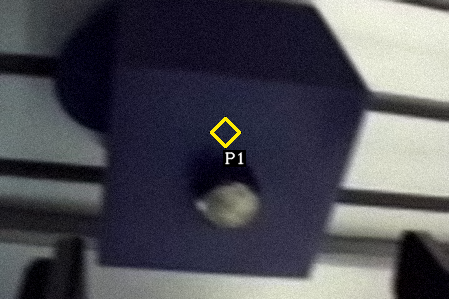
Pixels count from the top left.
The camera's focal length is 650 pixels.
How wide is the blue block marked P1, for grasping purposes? Just about 73 millimetres.
